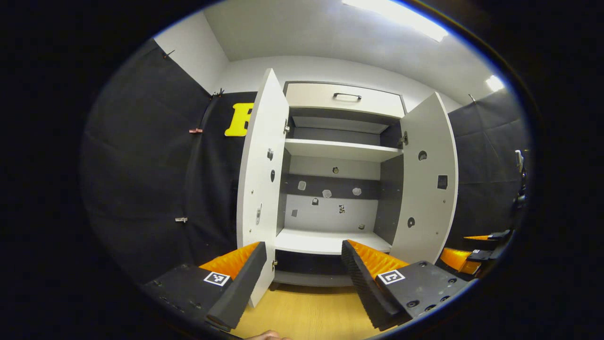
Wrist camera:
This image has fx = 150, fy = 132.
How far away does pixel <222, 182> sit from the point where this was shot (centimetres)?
77.7 centimetres
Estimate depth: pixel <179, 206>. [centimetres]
75.4 centimetres
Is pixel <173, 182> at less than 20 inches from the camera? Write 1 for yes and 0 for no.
0
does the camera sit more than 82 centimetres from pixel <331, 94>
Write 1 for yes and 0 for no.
0
